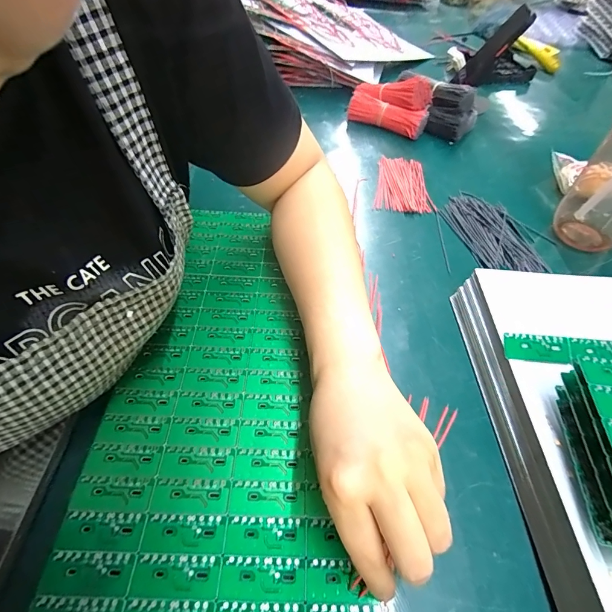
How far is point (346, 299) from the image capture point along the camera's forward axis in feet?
0.876

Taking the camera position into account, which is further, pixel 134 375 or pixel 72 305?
pixel 134 375

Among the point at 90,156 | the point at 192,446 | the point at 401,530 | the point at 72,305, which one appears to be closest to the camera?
the point at 401,530

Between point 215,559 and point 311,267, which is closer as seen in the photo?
point 215,559

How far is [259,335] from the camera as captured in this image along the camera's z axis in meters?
0.305

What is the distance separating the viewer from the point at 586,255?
39.2 cm

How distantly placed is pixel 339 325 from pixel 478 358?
0.130 meters

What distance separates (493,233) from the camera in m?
0.399

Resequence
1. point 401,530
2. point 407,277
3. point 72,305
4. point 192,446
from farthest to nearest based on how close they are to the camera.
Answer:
point 407,277 > point 192,446 > point 72,305 > point 401,530

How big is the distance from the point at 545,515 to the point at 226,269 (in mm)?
307

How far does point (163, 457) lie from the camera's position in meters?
0.238

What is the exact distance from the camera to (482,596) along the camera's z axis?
0.668 ft

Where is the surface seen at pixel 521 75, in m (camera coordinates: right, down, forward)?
(0.430, -0.460, 0.714)

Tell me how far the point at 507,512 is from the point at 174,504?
0.696 ft

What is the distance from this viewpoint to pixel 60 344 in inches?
7.86

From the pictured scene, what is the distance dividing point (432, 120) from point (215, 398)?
51.5 centimetres

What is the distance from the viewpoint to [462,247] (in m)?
0.393

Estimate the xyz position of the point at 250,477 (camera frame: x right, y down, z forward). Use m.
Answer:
(-0.036, 0.112, 0.233)

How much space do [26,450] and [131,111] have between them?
0.738ft

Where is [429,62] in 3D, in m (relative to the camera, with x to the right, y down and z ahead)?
(0.257, -0.507, 0.745)

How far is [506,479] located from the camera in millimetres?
244

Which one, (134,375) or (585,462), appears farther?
(134,375)

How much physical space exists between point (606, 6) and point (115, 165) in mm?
1122
